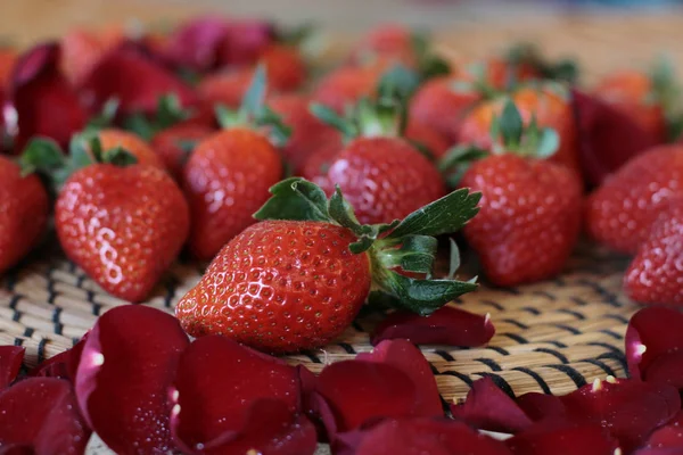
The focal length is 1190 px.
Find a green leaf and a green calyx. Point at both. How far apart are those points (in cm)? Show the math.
Green leaf: at (424, 292), depth ~ 21.9 cm
Green calyx: at (386, 239), depth ~ 22.2 cm
Difference in the image plane ~ 1.2 cm
Depth difference = 22.2 - 21.9 = 0.3 cm
Total distance = sqrt(difference in the image plane**2 + depth difference**2) = sqrt(1.2**2 + 0.3**2) = 1.2 cm
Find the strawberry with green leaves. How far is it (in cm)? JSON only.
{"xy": [319, 269], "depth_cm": 21.3}
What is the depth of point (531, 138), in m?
0.264
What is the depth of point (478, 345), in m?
0.228
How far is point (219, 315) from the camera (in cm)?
21.4
